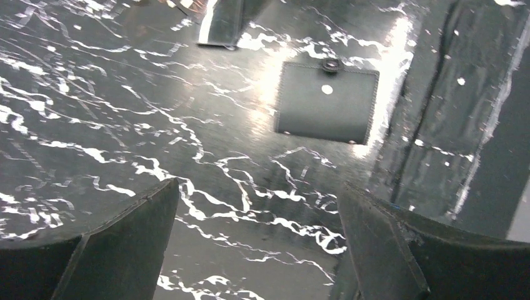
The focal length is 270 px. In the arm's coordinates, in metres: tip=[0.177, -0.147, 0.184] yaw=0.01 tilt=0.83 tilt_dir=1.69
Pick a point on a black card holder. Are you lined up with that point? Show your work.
Black card holder: at (328, 92)
Spot straight below the gripper: (276, 159)
Error right in the image ≈ 0.058 m
Error up in the image ≈ 0.075 m
Image right, in the arm's axes = (cos(yaw), sin(yaw)) = (cos(0.01), sin(0.01)) = (1.000, 0.010)
Image up, in the arm's axes = (-sin(yaw), cos(yaw)) = (-0.010, 1.000)
Move = error right · image right + error up · image up = 0.058 · (1.000, 0.010) + 0.075 · (-0.010, 1.000) = (0.057, 0.076) m
Target = tip + move = (0.177, -0.147) + (0.057, 0.076) = (0.234, -0.071) m
Length of the move = √(0.057² + 0.076²) = 0.095 m
Lined up (within 0.02 m)? 0.095 ≥ 0.02, so no
